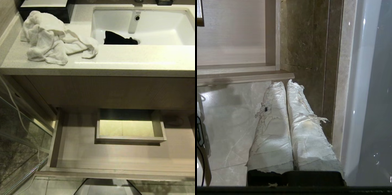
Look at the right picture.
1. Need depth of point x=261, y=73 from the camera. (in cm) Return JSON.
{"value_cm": 57.7}
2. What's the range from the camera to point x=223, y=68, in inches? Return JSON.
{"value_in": 21.6}
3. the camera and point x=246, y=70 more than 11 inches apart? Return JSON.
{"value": true}
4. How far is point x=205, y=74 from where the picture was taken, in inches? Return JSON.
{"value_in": 20.4}
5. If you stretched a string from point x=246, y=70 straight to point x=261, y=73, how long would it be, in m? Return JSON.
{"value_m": 0.059}
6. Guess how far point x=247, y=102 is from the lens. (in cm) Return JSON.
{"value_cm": 88.0}
